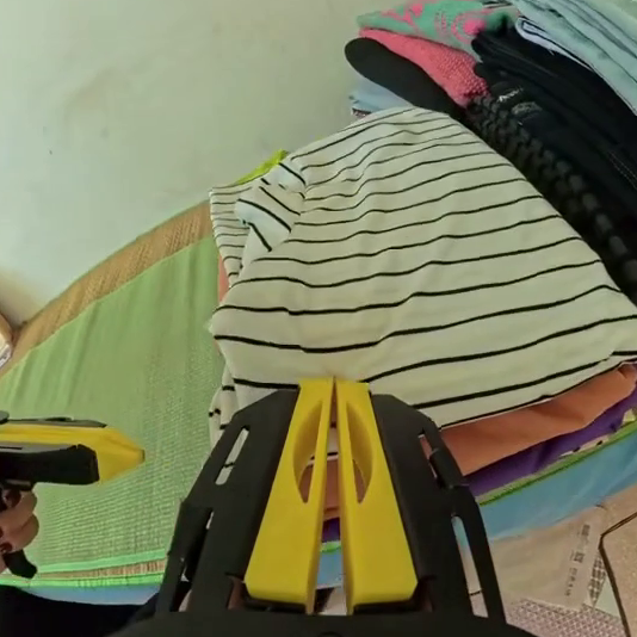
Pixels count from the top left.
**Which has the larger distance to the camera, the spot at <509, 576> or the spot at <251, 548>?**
The spot at <509, 576>

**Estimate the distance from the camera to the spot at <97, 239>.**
~95.5 cm

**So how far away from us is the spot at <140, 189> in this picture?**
~88.1 cm

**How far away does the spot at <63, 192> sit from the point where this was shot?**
~80.8 cm

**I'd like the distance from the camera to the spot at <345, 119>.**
~84.9 cm

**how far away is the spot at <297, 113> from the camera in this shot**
~81.5 cm

